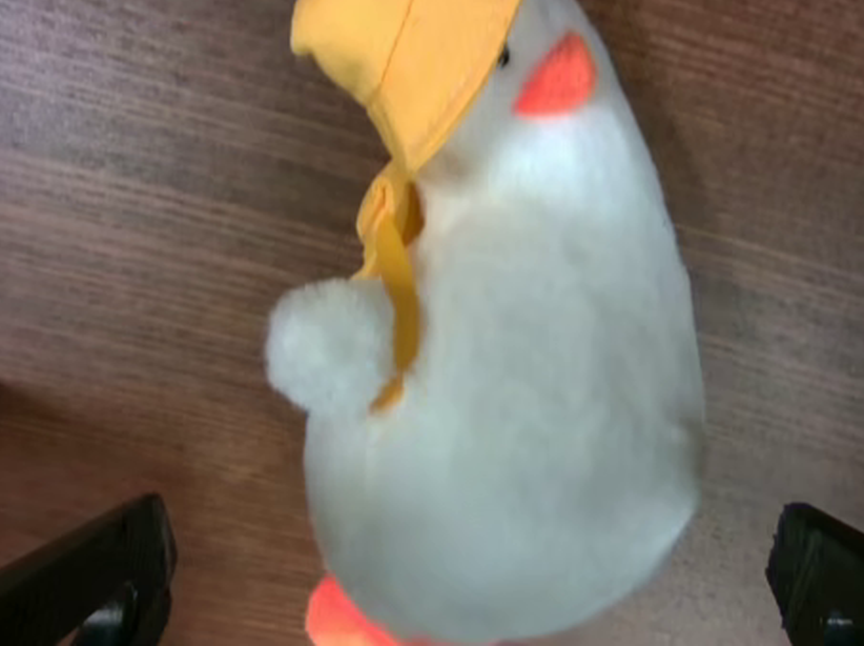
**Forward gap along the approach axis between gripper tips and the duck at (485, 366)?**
around 11 mm

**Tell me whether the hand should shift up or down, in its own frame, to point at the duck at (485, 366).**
up

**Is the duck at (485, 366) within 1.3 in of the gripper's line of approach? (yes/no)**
yes

